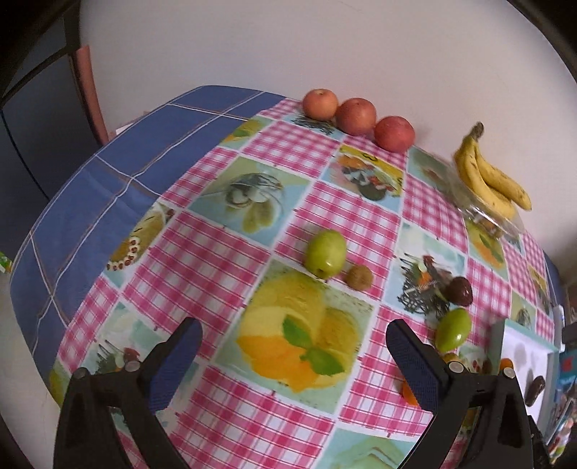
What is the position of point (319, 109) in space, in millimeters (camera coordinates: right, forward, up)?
(50, 342, 264)

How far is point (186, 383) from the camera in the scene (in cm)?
15.1

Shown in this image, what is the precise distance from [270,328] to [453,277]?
0.769 feet

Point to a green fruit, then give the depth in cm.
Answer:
[325, 253], 19.0 cm

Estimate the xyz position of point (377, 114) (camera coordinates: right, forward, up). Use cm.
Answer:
(17.8, 37.4, 29.4)

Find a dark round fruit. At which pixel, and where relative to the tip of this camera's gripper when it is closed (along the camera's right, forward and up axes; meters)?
(460, 290), offset (0.191, 0.065, -0.007)

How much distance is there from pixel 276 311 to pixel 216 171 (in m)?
0.200

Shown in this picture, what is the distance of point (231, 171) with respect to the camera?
27.3 centimetres

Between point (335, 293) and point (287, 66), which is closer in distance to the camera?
point (335, 293)

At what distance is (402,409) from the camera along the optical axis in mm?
155

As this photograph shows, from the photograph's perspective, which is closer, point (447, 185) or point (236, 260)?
point (236, 260)

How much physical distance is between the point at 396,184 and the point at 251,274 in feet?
0.811

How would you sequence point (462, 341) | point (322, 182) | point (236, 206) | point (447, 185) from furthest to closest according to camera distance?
point (447, 185)
point (322, 182)
point (236, 206)
point (462, 341)

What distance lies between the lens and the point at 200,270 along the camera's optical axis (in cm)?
20.4

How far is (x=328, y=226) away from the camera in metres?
0.245

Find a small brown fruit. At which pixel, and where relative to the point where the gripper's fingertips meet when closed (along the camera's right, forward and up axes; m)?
(360, 277), offset (0.063, 0.067, 0.013)

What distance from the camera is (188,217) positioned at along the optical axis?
23.1cm

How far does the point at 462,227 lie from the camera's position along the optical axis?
27.2 cm

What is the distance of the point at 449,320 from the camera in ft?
0.583

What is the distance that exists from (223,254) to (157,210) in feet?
0.367
